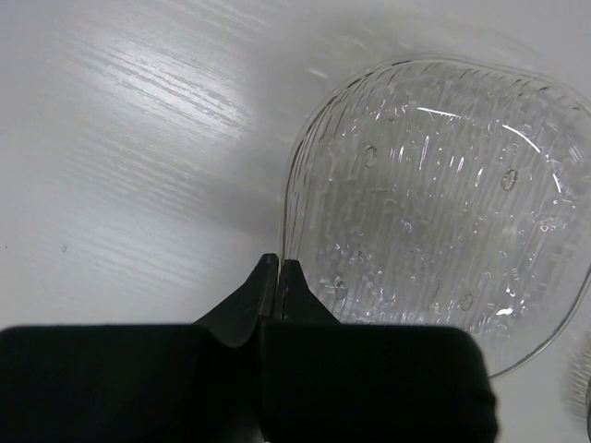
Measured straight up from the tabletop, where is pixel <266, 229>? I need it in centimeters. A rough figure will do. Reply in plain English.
Its height is 0 centimeters.
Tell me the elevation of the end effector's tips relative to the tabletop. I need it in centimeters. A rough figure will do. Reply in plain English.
The tips are 2 centimeters up.
